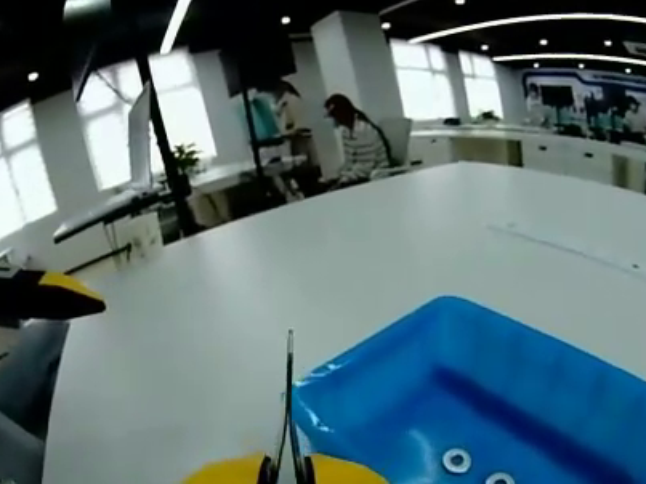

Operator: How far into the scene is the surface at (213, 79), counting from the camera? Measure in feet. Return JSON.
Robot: {"value_ft": 13.2}
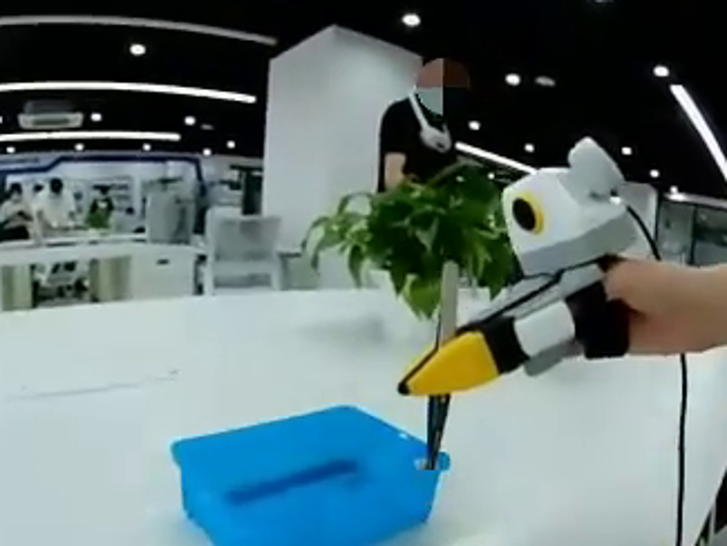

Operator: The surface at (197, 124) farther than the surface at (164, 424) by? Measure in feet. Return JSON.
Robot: {"value_ft": 15.8}
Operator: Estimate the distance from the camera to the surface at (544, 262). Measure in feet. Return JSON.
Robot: {"value_ft": 1.0}
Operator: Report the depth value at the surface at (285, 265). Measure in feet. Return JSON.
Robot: {"value_ft": 10.7}
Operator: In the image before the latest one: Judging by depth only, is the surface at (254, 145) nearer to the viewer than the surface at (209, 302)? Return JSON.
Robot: {"value": false}
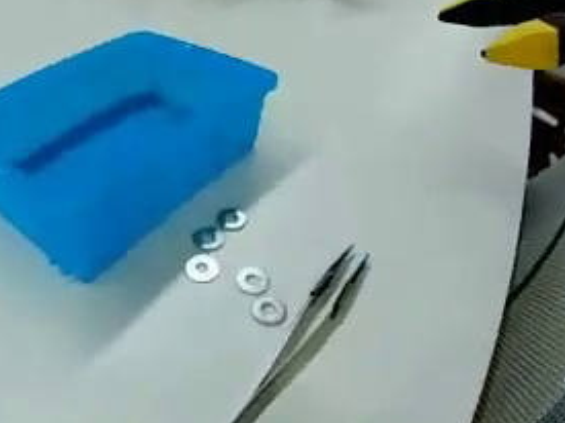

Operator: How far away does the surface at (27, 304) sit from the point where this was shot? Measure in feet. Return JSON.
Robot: {"value_ft": 0.6}
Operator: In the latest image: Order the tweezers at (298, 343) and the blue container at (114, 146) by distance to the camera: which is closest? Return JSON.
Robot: {"value": "tweezers"}
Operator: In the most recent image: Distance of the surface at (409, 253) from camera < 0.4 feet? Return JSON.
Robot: {"value": false}
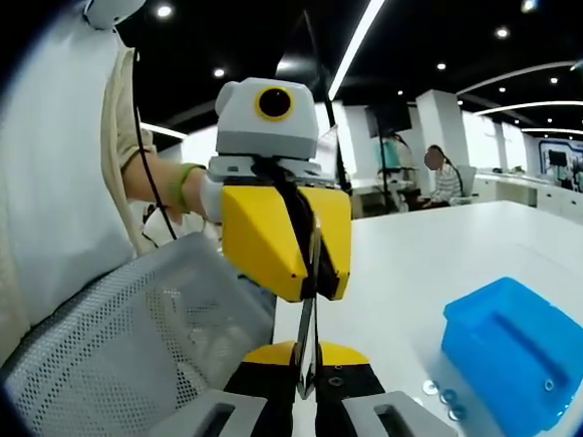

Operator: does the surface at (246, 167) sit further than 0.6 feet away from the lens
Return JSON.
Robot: {"value": false}
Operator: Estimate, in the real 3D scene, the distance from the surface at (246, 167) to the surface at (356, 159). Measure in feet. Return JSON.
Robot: {"value_ft": 15.0}
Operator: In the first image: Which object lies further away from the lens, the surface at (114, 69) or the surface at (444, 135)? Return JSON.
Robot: {"value": "surface at (114, 69)"}
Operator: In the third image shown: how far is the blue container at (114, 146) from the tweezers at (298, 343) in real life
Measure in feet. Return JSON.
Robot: {"value_ft": 0.6}
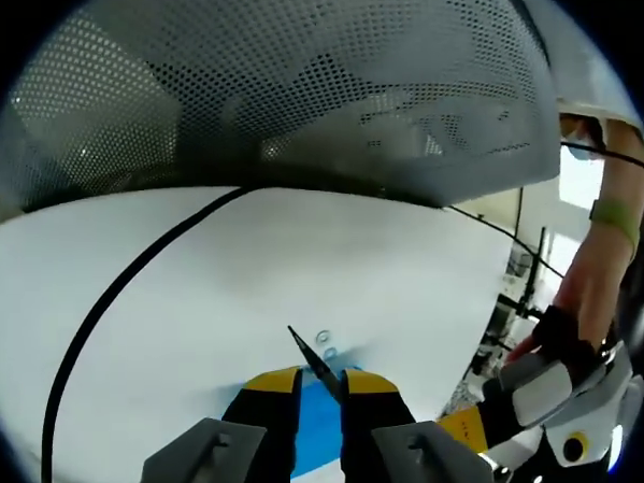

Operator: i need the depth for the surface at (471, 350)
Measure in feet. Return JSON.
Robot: {"value_ft": 1.7}
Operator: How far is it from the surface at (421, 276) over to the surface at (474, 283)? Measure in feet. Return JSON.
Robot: {"value_ft": 0.7}
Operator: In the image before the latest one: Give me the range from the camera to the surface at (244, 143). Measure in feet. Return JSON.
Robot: {"value_ft": 0.5}
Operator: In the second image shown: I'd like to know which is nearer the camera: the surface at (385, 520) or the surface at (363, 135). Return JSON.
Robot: {"value": "surface at (385, 520)"}
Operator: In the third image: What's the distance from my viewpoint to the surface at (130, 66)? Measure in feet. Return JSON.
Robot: {"value_ft": 0.9}
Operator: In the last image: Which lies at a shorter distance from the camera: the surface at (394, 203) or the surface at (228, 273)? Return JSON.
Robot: {"value": "surface at (228, 273)"}
